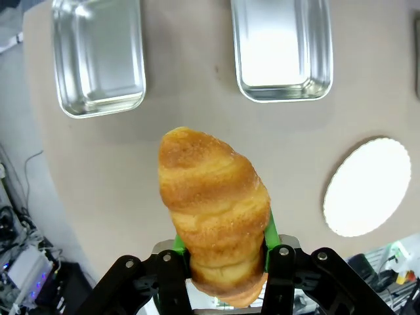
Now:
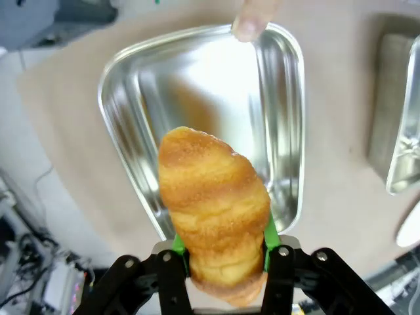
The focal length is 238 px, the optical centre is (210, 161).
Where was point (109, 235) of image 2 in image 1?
[41, 127]
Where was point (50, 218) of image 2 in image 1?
[32, 199]
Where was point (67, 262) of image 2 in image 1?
[39, 248]
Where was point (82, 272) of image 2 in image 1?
[51, 262]
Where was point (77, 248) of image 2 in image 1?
[51, 235]
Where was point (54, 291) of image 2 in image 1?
[20, 270]
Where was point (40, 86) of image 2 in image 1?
[33, 17]
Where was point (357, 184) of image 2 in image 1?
[236, 112]
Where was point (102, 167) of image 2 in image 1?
[49, 67]
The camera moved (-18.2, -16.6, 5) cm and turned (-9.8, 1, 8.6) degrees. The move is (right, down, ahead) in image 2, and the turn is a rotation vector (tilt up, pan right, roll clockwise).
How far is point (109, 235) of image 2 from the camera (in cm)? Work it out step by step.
Match in image 1: (41, 127)
Lens distortion: too large to triangulate
Depth ≈ 27.4 cm
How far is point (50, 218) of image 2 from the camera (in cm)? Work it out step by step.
Match in image 1: (32, 199)
Lens distortion: too large to triangulate
Depth ≈ 137.9 cm
